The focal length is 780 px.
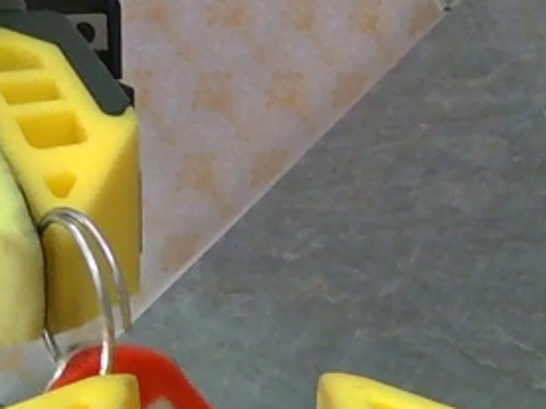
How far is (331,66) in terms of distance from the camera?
3.048 ft

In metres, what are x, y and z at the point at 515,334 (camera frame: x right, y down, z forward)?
(0.158, 0.084, 0.527)

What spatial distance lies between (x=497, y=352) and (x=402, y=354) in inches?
2.79

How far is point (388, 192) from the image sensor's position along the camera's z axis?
0.711 m

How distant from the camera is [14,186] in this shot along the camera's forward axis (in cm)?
10.8

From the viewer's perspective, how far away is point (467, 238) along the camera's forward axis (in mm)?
614

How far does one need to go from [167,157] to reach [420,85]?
0.933 ft

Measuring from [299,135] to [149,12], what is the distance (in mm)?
241

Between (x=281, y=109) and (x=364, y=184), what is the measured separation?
211 millimetres

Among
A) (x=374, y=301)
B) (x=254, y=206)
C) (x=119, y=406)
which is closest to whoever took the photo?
(x=119, y=406)

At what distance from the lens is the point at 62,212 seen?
10.6 cm

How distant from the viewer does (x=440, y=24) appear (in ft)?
2.896

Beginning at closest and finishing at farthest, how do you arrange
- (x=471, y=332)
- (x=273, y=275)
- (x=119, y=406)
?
(x=119, y=406) < (x=471, y=332) < (x=273, y=275)

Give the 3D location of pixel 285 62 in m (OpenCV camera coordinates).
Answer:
(0.014, -0.168, 0.899)

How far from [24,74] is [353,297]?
527 millimetres

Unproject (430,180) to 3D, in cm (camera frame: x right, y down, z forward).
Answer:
(13.7, -2.2, 69.0)

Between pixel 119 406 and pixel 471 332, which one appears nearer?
pixel 119 406

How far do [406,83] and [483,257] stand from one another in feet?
0.958

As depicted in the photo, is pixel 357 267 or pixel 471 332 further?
pixel 357 267

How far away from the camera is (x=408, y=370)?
55.6 cm

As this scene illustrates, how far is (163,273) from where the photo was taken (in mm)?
890

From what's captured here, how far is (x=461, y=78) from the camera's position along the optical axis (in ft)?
2.560

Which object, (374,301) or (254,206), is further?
(254,206)
